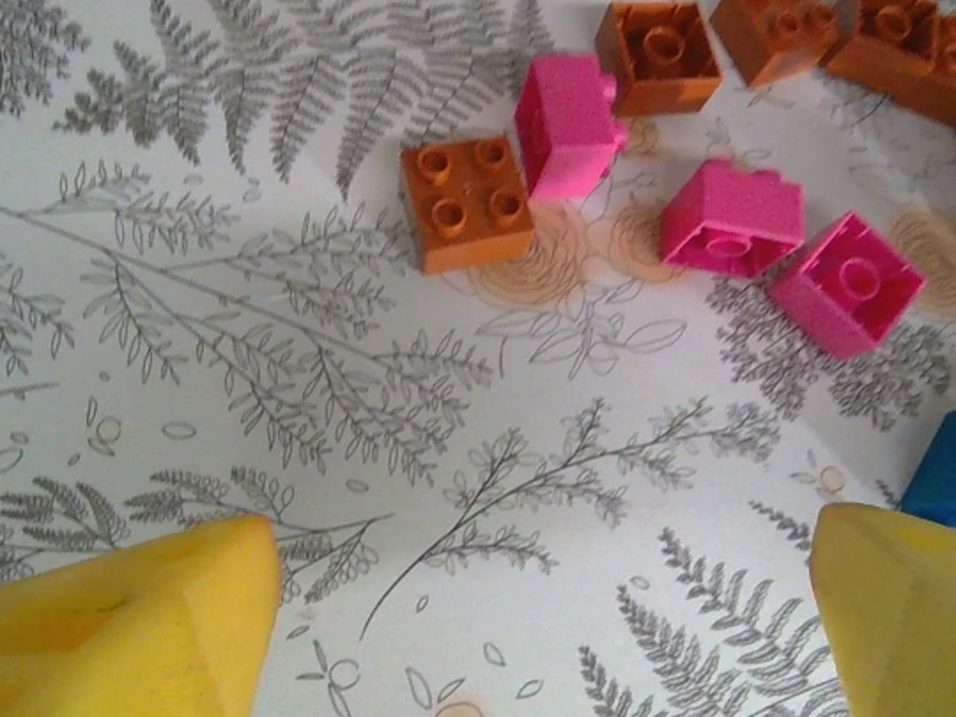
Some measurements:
Advancing 0.2 m: do the gripper fingertips stop short of the patterned cloth at column 544, row 473? -> no
Seen from the wrist camera, is moving the orange brick at column 473, row 220 toward the pink brick at column 850, row 287 a move to the right or to the left? -> right
Does the patterned cloth at column 544, row 473 need to move down or up in the image so that it reaches the pink brick at column 850, row 287? -> up
In the photo, is the pink brick at column 850, row 287 right or left of the patterned cloth at column 544, row 473? -> right
Considering only the image's vertical axis, to reach the orange brick at column 473, row 220, which way does the patterned cloth at column 544, row 473 need to move? -> up
